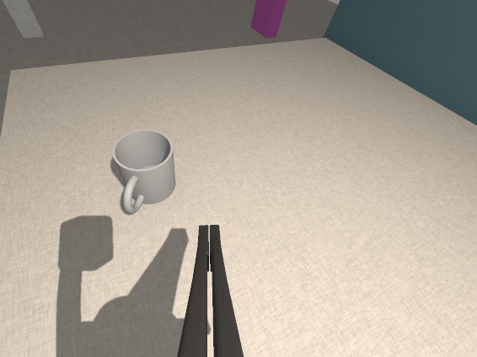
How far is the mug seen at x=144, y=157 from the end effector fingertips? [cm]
20.8 centimeters from the fingertips.
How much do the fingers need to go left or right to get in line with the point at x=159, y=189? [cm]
Around 7.1 centimeters left.
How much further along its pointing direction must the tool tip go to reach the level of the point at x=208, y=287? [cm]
Still 3.8 centimeters.
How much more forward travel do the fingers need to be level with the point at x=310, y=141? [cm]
Something like 28.6 centimeters.
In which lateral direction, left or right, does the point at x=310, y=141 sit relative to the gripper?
It's right for the point at x=310, y=141.
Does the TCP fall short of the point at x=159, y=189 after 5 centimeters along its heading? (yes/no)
Yes
